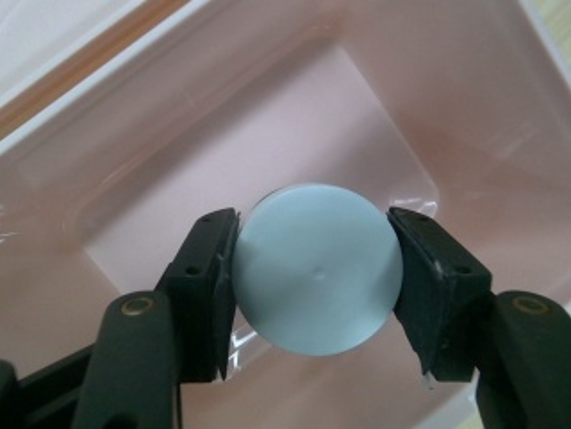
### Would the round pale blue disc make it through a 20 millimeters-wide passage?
no

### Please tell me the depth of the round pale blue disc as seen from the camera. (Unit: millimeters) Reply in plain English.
Roughly 80 millimeters from the viewpoint.

